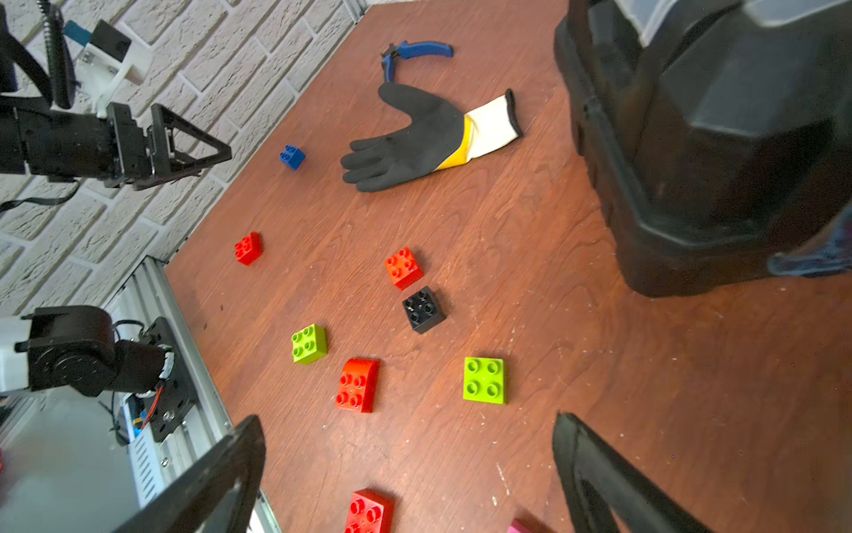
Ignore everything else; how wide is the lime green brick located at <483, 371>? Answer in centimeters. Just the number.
3.1

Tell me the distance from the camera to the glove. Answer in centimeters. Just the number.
37.1

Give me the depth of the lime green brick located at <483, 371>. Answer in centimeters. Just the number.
24.4

